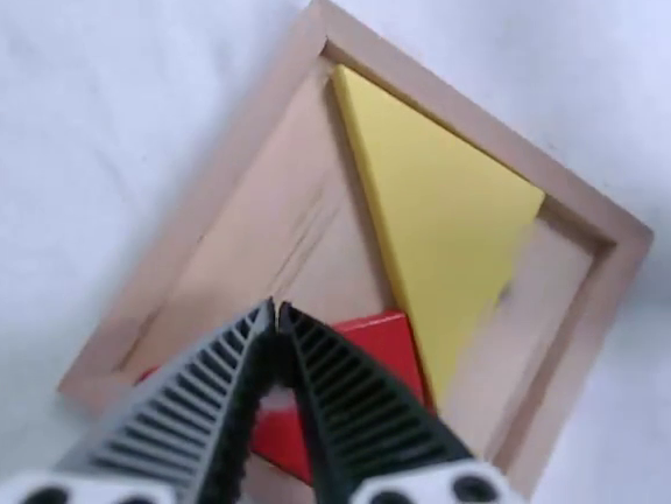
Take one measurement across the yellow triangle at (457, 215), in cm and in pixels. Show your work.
Real span ≈ 5.1 cm
Edge pixels: (378, 238), (542, 192)
Span in the image = sqrt((542 - 378)^2 + (238 - 192)^2) = 170 px
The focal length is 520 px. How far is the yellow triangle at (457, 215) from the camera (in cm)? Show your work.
Depth = focal length * real span / span in the image = 520 * 5.1 / 170 = 15.6 cm
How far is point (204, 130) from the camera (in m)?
0.143
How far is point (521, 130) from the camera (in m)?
0.158
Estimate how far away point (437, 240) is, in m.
0.148
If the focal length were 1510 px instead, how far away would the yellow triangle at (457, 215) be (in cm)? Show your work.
Depth = focal length * real span / span in the image = 1510 * 5.1 / 170 = 45.3 cm
